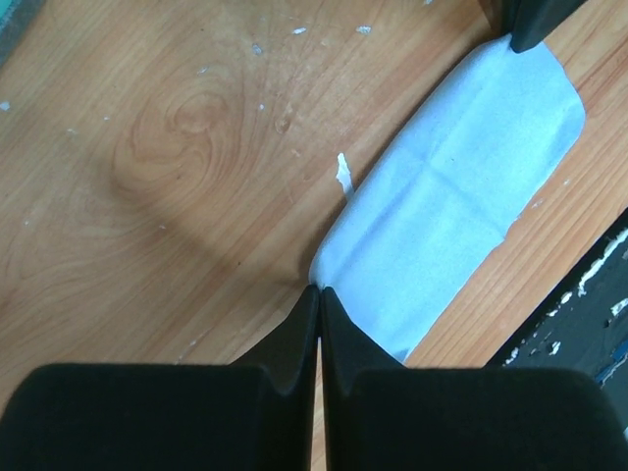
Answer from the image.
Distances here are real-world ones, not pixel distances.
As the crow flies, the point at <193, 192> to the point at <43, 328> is 0.062 meters.
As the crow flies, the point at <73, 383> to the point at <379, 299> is 0.138 meters.
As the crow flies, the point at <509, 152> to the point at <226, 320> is 0.122 meters.
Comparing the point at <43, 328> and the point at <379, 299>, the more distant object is the point at <379, 299>.
